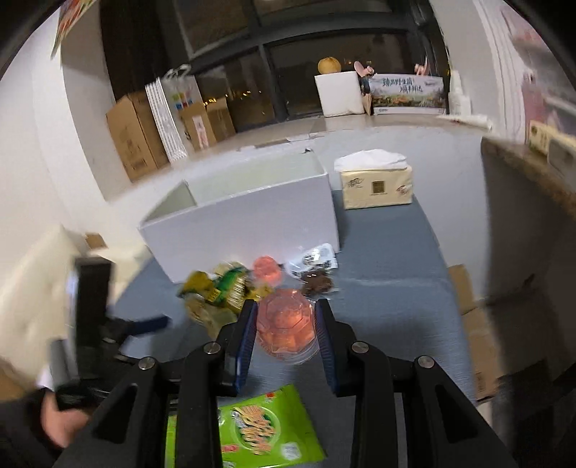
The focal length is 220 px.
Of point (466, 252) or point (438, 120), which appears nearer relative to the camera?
point (438, 120)

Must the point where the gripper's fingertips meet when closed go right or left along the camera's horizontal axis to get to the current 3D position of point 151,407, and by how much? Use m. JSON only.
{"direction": "left", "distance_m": 0.041}

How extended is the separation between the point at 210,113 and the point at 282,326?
94.9cm

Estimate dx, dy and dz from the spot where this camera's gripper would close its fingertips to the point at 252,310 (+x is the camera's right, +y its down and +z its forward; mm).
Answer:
(-16, -7, -27)

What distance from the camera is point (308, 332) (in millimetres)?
112

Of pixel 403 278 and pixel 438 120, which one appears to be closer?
pixel 403 278

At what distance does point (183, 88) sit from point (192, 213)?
93.1cm

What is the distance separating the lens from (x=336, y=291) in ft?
0.84

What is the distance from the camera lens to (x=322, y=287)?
251 mm

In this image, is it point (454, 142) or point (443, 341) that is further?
point (454, 142)

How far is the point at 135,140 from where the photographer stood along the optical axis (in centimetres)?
72.2

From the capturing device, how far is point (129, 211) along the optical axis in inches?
29.13

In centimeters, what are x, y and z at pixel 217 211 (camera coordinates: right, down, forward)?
(-8.4, -4.6, 26.7)

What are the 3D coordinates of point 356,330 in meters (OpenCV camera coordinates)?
(0.074, 0.085, 0.210)

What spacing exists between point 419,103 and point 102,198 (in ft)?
4.40

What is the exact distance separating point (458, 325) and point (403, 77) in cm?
78.5

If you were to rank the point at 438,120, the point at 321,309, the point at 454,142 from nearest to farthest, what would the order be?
the point at 321,309, the point at 454,142, the point at 438,120

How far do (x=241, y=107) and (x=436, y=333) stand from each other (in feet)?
3.79

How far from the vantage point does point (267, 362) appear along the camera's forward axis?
8.04 inches

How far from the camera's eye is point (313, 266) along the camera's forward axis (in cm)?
29.1

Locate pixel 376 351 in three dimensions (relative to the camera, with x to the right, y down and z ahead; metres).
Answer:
(0.034, 0.038, 0.070)

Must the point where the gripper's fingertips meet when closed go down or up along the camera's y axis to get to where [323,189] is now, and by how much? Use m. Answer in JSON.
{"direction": "up", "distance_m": 0.106}

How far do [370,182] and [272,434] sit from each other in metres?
0.38

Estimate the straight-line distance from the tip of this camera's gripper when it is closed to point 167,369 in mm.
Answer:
79

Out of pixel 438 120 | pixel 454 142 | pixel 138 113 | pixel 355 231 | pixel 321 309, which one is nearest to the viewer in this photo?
pixel 321 309

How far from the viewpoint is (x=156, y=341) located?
0.830ft

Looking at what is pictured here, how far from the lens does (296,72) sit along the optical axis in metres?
0.78
